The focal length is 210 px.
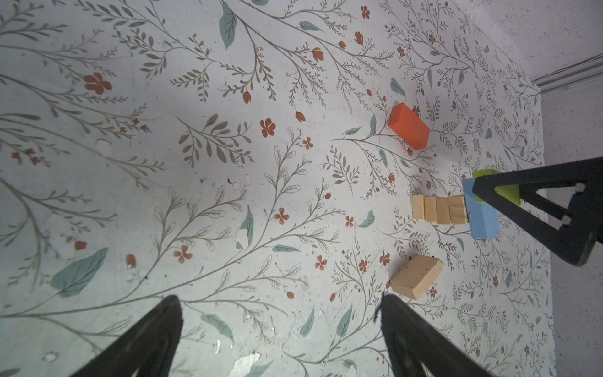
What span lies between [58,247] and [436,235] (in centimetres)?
39.9

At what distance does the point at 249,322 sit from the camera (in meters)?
0.180

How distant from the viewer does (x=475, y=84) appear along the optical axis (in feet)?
1.290

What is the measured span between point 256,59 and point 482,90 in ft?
1.492

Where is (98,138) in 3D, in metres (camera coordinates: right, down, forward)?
(-0.128, -0.031, 0.146)

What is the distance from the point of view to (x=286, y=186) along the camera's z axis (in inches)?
8.09

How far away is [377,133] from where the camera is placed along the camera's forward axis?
268mm

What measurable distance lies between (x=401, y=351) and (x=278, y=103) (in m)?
0.193

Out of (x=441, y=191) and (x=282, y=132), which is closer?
(x=282, y=132)

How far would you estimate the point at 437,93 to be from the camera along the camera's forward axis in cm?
33.6

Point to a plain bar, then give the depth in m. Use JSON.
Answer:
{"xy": [416, 277], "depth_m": 0.243}

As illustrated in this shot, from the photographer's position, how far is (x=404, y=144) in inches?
11.42

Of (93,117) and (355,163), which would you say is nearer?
(93,117)

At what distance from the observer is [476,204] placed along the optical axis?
22.2 centimetres

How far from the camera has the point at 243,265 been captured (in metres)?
0.182

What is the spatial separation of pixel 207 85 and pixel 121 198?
10.5cm

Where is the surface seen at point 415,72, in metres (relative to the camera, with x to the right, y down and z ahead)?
(0.193, -0.158, 0.314)

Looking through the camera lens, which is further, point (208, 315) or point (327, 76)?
point (327, 76)
